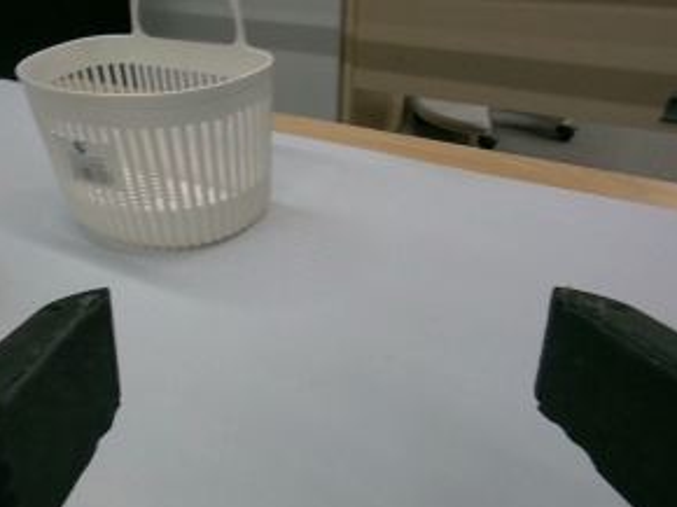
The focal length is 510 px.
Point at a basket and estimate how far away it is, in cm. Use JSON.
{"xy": [152, 103], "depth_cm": 25.8}
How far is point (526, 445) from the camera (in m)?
0.205
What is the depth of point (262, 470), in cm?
20.0
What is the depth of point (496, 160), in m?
0.464
